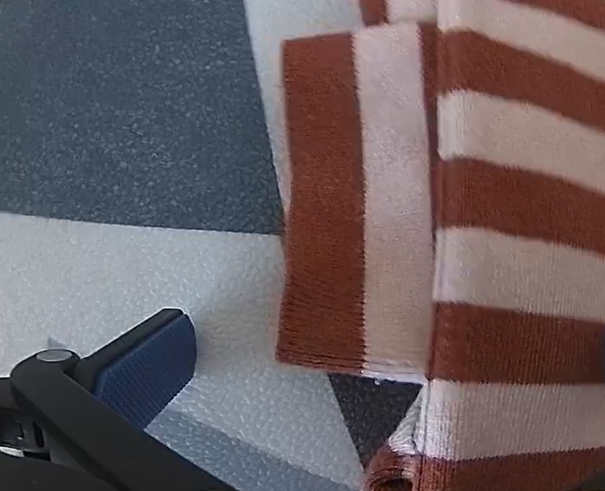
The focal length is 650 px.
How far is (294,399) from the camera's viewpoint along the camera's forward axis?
0.526 ft

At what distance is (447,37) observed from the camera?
0.502 ft

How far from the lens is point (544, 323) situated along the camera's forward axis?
142 millimetres

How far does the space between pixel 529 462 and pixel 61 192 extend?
137mm

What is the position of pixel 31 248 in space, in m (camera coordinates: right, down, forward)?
(-0.074, 0.002, 0.165)

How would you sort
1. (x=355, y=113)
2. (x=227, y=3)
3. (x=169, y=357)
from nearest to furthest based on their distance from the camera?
(x=169, y=357) < (x=355, y=113) < (x=227, y=3)

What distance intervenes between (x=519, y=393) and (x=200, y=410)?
3.07 inches

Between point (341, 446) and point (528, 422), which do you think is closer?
point (528, 422)

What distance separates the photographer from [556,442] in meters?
0.134

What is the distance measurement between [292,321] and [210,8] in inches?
3.81

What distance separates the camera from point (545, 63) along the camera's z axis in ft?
0.517

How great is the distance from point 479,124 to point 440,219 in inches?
1.00

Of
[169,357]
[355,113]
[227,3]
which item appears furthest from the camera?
[227,3]

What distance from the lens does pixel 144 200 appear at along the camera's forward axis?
0.557 feet

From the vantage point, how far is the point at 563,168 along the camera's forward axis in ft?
0.498

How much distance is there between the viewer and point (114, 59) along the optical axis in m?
0.178

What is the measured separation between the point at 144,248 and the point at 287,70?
0.060 metres

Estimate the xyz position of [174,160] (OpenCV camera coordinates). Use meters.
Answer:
(-0.035, -0.022, 0.172)

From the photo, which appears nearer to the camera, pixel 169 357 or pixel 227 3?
pixel 169 357

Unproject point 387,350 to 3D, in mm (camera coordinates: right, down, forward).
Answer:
(19, 24, 145)

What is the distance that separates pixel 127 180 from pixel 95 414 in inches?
3.83

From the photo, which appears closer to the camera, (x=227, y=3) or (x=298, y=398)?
(x=298, y=398)

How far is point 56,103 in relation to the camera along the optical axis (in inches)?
6.88
